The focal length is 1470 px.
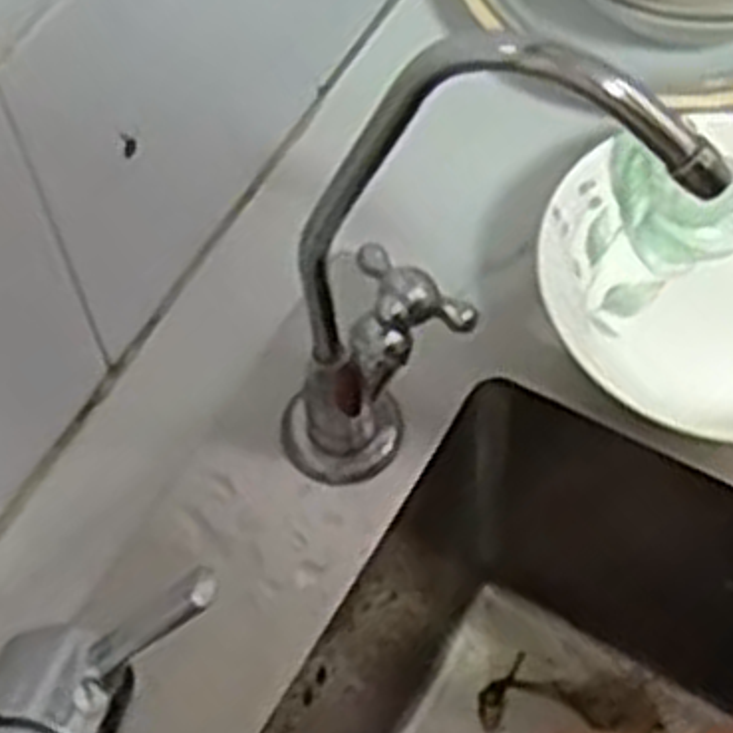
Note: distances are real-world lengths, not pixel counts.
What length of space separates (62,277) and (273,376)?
3.62 inches

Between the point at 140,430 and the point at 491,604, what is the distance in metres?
0.235

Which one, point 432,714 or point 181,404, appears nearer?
point 181,404

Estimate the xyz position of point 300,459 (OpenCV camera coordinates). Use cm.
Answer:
(-2.4, 3.4, 53.1)

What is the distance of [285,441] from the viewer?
53.3 cm

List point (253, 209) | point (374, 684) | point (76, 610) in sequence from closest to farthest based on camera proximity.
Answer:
1. point (76, 610)
2. point (253, 209)
3. point (374, 684)

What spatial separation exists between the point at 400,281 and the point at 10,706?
18.8 centimetres

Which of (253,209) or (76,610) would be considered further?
(253,209)

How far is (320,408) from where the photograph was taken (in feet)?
1.695

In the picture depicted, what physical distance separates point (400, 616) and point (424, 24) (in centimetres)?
26.8

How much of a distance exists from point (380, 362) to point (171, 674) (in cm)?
12.6

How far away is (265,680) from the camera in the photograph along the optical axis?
0.494 meters

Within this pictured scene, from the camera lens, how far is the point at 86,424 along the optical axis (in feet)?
1.761

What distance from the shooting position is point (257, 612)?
19.66 inches

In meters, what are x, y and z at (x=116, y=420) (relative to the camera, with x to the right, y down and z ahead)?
(-0.091, 0.019, 0.536)

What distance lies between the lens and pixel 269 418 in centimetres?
53.9

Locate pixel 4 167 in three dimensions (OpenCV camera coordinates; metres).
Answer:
(-0.105, -0.058, 0.427)

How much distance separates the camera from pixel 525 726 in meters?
0.680

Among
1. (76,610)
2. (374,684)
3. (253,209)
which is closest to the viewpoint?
(76,610)

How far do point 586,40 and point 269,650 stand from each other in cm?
28.8

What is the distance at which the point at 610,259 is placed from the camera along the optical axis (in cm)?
54.2

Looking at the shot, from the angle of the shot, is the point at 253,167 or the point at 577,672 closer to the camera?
the point at 253,167

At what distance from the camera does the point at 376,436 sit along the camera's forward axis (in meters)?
0.537
